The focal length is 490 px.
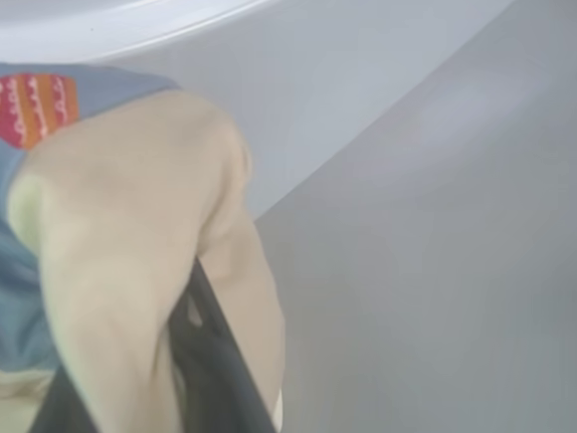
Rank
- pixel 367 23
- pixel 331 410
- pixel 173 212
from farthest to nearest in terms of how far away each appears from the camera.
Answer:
1. pixel 331 410
2. pixel 367 23
3. pixel 173 212

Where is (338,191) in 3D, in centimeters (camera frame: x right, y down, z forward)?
(5.7, -2.9, 61.3)

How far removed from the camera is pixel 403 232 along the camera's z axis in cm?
64.1

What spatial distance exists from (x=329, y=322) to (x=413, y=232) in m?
0.19

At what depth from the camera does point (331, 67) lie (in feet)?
0.84

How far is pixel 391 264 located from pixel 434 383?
5.22 inches

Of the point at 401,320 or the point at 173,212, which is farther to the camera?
the point at 401,320

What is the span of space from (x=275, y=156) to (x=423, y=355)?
0.33 m

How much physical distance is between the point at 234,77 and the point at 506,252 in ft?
1.94

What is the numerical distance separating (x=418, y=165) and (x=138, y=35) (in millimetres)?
573

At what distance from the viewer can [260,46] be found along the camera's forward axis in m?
0.22

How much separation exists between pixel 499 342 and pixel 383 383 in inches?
7.58

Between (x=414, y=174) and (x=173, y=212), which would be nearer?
(x=173, y=212)

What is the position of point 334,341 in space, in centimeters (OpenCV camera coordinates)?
(4.4, 12.5, 51.1)

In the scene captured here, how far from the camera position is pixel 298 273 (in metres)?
0.52

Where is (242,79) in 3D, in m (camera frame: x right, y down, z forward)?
(-0.022, -0.066, 0.239)

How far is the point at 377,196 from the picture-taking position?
0.65m

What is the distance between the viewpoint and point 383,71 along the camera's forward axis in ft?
0.92

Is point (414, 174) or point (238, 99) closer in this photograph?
point (238, 99)

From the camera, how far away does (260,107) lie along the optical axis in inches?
10.60

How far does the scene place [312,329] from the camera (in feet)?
1.65

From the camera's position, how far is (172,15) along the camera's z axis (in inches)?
7.71

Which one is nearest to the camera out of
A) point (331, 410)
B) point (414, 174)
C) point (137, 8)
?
point (137, 8)
